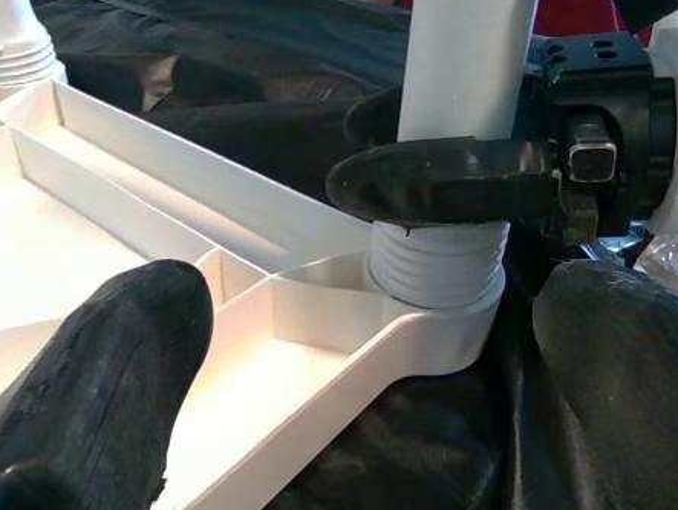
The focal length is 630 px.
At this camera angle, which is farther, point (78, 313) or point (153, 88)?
point (153, 88)

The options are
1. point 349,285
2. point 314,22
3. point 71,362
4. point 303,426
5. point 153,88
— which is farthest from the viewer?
point 314,22

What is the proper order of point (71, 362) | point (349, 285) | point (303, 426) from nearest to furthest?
1. point (71, 362)
2. point (303, 426)
3. point (349, 285)

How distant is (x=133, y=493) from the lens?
70mm

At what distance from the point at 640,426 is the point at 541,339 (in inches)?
1.27

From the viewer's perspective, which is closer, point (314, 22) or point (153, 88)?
point (153, 88)

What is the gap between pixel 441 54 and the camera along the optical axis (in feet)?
0.63

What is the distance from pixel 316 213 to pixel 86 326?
18.8 centimetres

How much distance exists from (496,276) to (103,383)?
0.18 m

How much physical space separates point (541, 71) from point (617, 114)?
0.03m

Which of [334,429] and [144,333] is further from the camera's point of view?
[334,429]

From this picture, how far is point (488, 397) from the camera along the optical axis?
0.23 m

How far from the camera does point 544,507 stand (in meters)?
0.19

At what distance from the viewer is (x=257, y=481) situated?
17.9 centimetres

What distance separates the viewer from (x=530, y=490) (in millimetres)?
193

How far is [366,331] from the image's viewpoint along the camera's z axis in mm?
227

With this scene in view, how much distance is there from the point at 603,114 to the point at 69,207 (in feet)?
0.79

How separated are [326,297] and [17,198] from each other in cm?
18.6

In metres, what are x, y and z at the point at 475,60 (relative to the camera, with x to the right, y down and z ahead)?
(0.041, -0.058, 0.190)

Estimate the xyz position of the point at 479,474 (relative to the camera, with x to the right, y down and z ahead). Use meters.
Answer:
(0.045, 0.070, 0.200)

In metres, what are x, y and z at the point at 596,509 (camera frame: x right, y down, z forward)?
(0.075, 0.075, 0.185)

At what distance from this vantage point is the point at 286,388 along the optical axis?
210mm

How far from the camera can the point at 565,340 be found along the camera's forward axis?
9.6 cm
